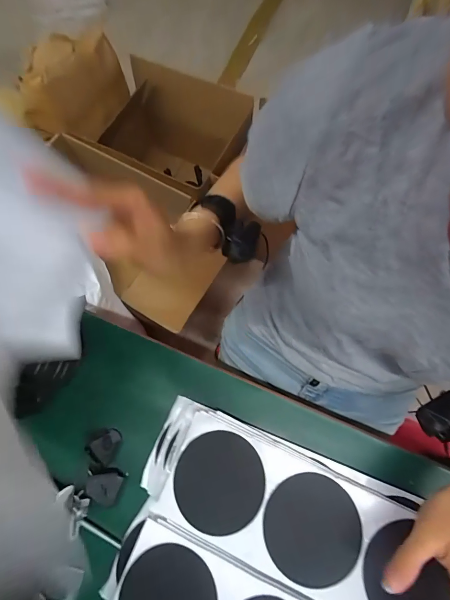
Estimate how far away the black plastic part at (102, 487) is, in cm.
34.3
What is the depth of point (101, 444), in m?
0.36
